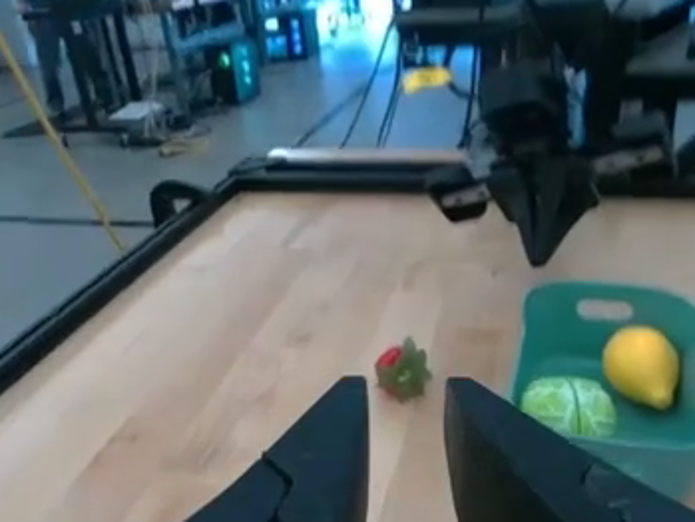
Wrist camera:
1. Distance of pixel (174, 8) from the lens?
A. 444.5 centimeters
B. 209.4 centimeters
A
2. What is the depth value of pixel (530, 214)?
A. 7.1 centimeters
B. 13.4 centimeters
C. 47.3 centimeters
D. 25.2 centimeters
C
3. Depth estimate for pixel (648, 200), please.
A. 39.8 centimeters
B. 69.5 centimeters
B
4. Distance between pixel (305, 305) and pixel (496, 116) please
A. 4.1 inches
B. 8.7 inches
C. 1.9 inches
B
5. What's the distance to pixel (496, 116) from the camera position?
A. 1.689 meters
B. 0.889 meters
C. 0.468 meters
C
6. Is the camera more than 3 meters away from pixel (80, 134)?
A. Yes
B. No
A
